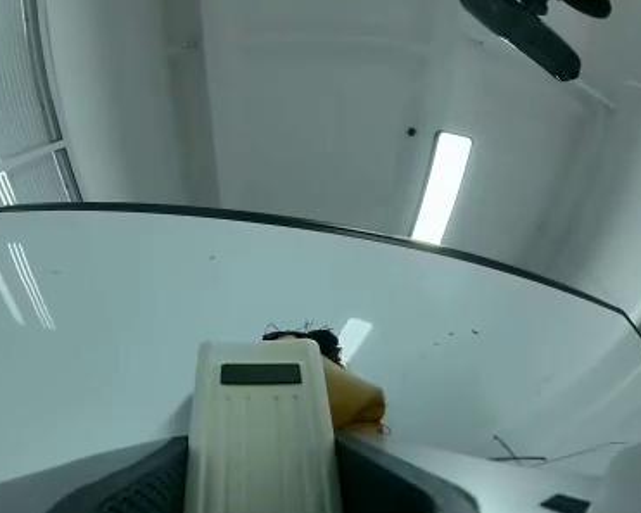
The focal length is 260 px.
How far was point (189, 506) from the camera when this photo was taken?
49 millimetres

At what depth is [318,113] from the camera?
5.273 ft

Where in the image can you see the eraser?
(263,496)

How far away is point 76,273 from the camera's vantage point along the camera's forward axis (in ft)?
0.48

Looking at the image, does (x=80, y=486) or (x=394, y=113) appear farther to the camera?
(x=394, y=113)

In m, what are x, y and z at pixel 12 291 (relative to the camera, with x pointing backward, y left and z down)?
(-0.114, 0.235, 0.012)

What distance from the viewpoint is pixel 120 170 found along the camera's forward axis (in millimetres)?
1070

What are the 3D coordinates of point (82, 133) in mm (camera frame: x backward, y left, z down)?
(-795, 944, -589)

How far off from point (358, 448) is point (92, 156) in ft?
4.54

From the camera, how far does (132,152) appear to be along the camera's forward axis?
45.18 inches

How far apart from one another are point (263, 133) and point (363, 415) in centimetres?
180.7

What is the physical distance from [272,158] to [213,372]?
5.843ft

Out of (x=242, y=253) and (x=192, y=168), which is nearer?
(x=242, y=253)

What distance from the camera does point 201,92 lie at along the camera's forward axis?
149.7cm

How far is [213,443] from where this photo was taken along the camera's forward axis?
6.5cm

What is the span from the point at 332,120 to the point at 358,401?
5.841ft

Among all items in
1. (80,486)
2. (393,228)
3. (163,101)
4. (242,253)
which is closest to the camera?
(80,486)

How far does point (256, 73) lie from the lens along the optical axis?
4.857ft
